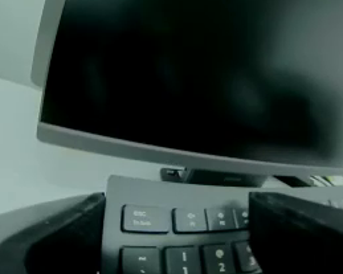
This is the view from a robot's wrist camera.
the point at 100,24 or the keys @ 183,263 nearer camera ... The keys @ 183,263.
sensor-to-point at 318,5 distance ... 15.0 centimetres.
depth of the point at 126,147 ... 17.2 centimetres.
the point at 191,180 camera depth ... 31.1 centimetres.
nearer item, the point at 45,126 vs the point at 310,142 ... The point at 45,126.
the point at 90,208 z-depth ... 7.9 centimetres.
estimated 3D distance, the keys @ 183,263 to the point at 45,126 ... 13.6 centimetres.
